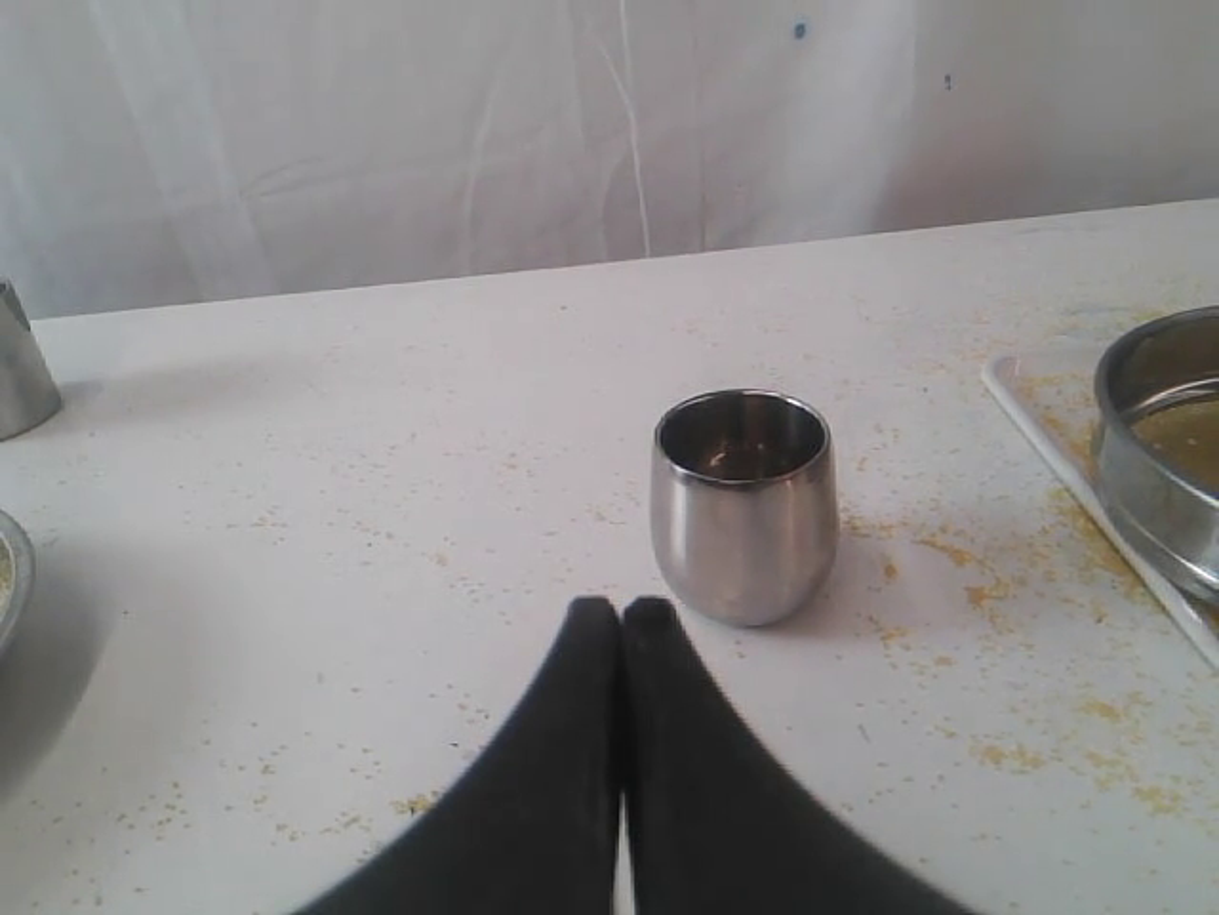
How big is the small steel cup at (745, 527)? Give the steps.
Actual size ≈ 9.3 cm
Edge pixels: (745, 391), (745, 626)
Apparent size = 626 - 391 = 235 px
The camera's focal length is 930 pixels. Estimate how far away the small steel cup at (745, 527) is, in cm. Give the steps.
Depth = focal length · actual size / apparent size = 930 · 9.3 / 235 = 36.8 cm
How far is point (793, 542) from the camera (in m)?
0.34
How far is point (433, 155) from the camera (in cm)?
75.6
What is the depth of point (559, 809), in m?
0.07
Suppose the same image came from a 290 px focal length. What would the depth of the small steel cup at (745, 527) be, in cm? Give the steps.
Depth = focal length · actual size / apparent size = 290 · 9.3 / 235 = 11.5 cm
